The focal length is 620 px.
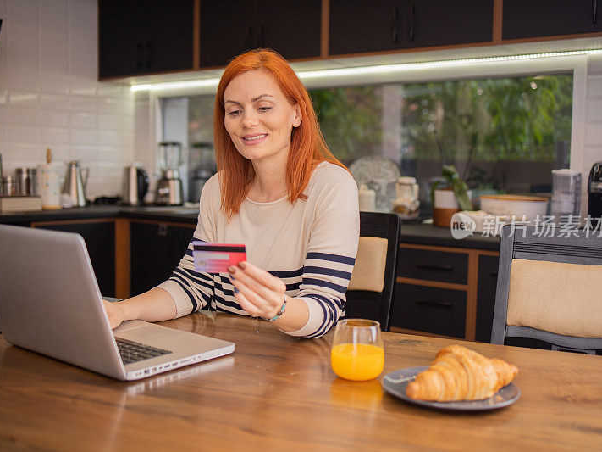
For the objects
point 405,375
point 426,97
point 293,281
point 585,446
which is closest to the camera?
point 585,446

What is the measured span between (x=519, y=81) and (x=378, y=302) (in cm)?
203

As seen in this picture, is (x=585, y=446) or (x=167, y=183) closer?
(x=585, y=446)

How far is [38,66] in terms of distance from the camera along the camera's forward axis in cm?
382

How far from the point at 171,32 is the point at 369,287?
278cm

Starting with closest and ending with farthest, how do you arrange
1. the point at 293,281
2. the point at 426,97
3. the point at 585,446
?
the point at 585,446 < the point at 293,281 < the point at 426,97

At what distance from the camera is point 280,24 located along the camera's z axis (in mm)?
3377

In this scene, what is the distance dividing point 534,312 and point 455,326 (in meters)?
1.27

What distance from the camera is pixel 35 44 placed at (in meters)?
3.80

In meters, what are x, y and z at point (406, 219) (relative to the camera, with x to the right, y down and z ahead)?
(0.54, -0.03, 3.17)

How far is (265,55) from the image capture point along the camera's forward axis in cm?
158

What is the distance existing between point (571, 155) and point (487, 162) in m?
0.44

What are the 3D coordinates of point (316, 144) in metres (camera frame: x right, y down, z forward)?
(0.04, -0.22, 1.69)

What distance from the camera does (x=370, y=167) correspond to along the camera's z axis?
3.58 m

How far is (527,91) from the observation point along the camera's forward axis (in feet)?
10.3

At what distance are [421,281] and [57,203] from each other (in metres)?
2.23

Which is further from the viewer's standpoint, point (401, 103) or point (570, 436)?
point (401, 103)

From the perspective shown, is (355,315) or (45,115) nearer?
(355,315)

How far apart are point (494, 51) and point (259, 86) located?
177 cm

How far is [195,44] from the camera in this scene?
3.73 metres

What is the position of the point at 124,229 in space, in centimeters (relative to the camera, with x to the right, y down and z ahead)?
(-106, 2, 370)

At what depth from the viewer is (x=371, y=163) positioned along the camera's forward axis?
358 centimetres

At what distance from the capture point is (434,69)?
328 centimetres
